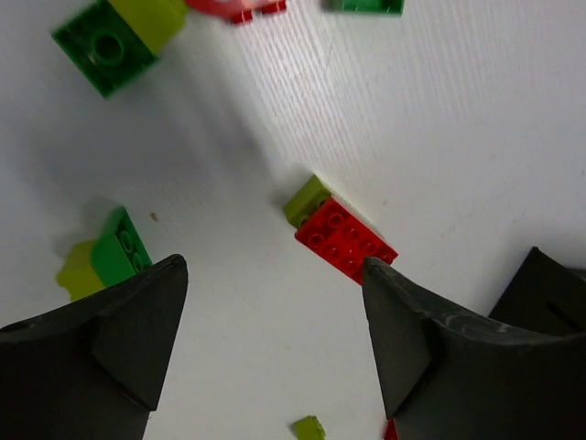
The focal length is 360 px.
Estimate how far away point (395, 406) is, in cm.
10.3
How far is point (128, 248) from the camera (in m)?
0.203
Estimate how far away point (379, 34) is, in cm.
19.7
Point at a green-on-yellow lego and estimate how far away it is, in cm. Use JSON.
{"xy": [156, 20], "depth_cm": 14.7}
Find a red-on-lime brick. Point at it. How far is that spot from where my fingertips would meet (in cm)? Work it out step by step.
Where the fingertips would meet: at (273, 264), depth ≈ 14.9 cm
Red-on-lime brick: at (332, 233), depth ≈ 20.8 cm
Forward = object depth - fingertip depth = 20.8 - 14.9 = 5.9 cm
Right of the fingertips ≈ 3.2 cm
Down from the fingertips ≈ -1.1 cm
Total distance = √(forward² + right² + down²) = √(5.9² + 3.2² + (-1.1)²) = 6.8 cm
